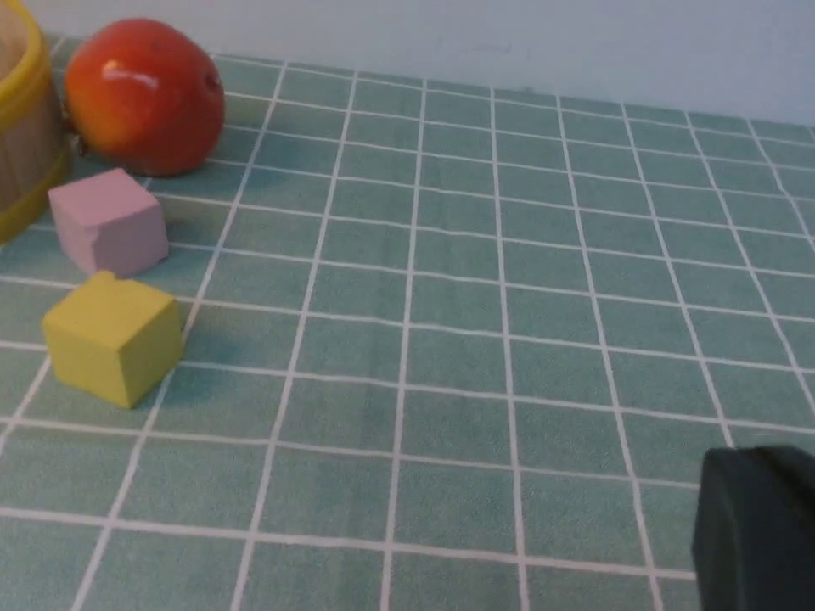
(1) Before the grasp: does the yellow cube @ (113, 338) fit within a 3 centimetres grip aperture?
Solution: no
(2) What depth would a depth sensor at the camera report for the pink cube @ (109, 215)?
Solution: Somewhere near 34.0 centimetres.
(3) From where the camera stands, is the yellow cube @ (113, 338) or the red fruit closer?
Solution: The yellow cube.
